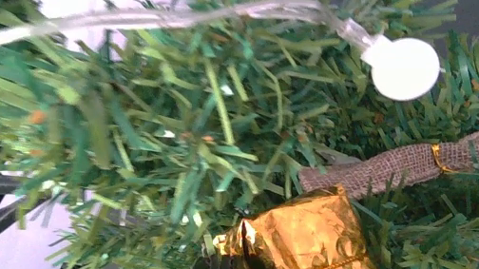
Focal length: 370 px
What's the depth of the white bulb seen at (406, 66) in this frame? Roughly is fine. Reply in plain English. That's 0.09 m.
